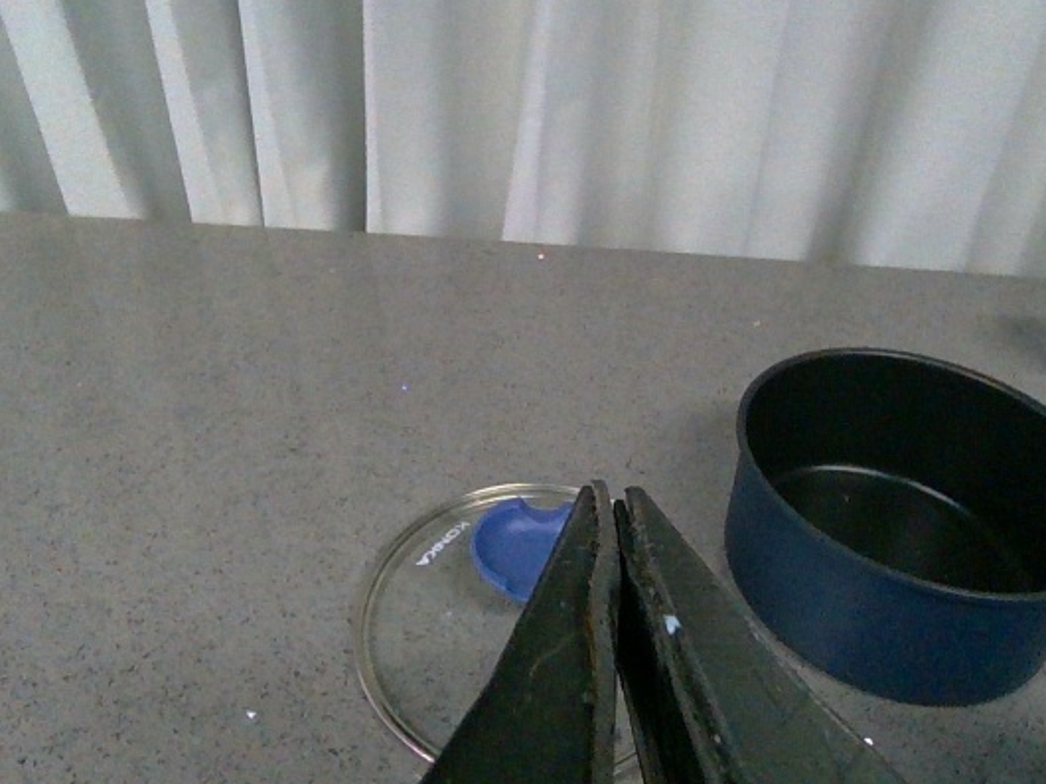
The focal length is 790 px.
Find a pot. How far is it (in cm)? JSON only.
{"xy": [924, 524], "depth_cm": 43.8}
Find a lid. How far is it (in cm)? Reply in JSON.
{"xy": [433, 627], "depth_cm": 37.3}
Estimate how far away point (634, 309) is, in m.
0.641
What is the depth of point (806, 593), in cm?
34.3
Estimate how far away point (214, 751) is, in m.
0.319
